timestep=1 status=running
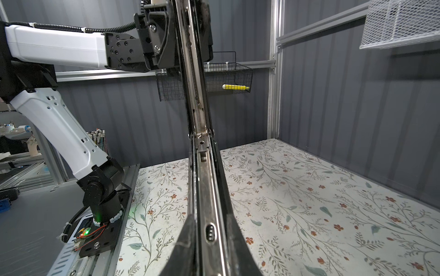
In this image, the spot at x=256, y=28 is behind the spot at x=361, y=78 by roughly 10.0 inches.
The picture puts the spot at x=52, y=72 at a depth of 14.1 inches.
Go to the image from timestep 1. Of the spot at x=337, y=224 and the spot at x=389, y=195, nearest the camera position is the spot at x=337, y=224.
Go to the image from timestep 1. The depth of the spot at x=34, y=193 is 22.2 inches.
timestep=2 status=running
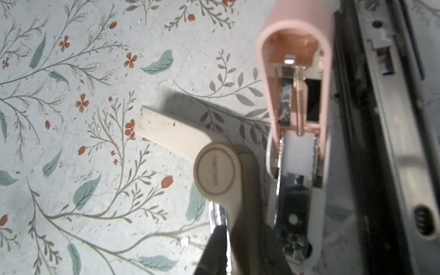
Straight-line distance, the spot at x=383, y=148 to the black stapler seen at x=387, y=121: 0.4 inches.
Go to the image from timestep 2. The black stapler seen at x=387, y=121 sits 3.2 inches from the camera.
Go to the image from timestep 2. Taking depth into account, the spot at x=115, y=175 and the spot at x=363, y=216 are 6.2 inches apart.
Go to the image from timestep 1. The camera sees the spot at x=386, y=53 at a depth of 16.9 inches.
